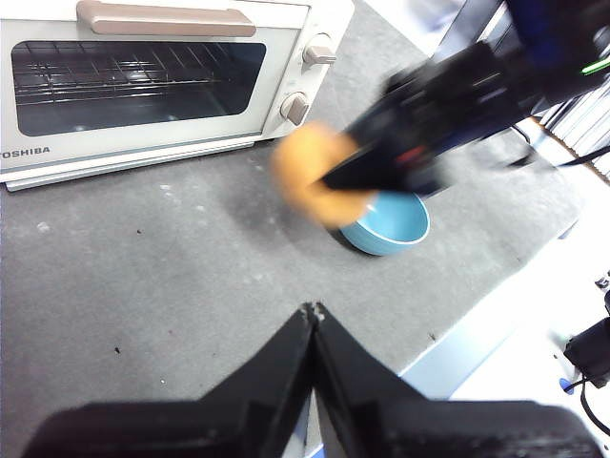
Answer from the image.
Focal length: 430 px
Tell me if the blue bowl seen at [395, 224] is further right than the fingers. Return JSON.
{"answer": true}
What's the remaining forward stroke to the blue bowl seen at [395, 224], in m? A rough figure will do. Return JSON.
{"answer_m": 0.42}
